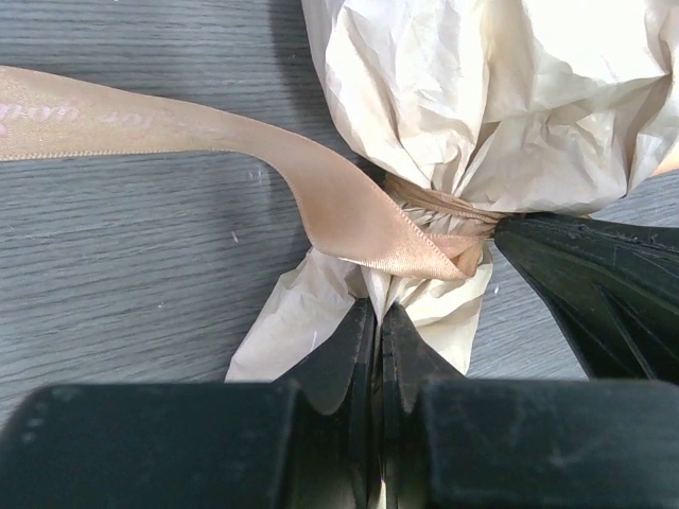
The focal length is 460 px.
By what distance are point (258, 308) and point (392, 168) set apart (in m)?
0.073

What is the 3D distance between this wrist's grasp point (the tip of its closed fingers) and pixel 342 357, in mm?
54

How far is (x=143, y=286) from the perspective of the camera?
0.504ft

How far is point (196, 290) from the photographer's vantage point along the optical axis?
160mm

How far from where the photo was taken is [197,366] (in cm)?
16.6

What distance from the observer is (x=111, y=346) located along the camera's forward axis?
153mm

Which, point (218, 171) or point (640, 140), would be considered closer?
point (640, 140)

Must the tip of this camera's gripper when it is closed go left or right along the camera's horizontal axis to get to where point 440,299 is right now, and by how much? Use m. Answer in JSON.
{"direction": "right", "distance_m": 0.022}

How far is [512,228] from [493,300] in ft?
0.284

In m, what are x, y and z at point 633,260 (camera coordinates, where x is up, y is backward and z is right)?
(-0.002, -0.112, 0.077)

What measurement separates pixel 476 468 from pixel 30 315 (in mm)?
150

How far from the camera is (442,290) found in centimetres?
14.6

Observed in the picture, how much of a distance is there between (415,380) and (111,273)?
109 mm

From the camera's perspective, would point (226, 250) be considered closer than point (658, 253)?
No

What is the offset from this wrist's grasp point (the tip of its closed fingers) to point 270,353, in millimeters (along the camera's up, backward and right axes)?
(-14, -6, -34)

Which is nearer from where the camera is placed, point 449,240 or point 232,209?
point 449,240

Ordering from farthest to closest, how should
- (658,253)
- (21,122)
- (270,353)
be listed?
(270,353) → (21,122) → (658,253)

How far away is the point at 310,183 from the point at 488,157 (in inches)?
2.16

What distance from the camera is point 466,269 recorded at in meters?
0.137

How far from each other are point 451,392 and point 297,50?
0.147m

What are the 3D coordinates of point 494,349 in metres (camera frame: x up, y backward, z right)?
(-0.048, -0.225, 0.079)

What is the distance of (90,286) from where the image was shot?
148mm

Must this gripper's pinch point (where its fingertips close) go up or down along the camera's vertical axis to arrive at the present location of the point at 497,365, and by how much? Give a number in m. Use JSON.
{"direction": "down", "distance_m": 0.038}

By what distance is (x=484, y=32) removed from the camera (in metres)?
0.113

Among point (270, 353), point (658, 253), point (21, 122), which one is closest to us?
point (658, 253)

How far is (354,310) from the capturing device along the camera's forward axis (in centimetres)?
13.2

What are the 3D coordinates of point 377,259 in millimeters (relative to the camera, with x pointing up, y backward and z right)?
(-1, -128, 11)
